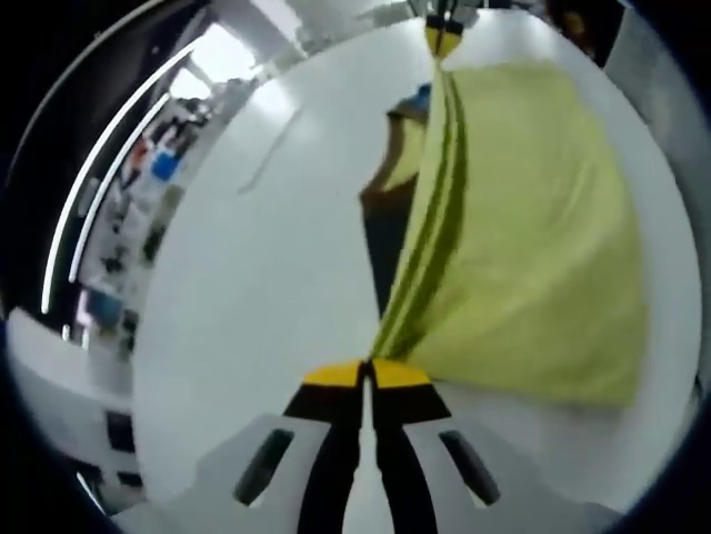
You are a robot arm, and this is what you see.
Question: At which pixel can you see the yellow garment, and how far away, in centimeters?
Answer: (x=533, y=256), 11.6 centimeters

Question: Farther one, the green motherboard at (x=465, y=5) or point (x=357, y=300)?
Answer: Not found.

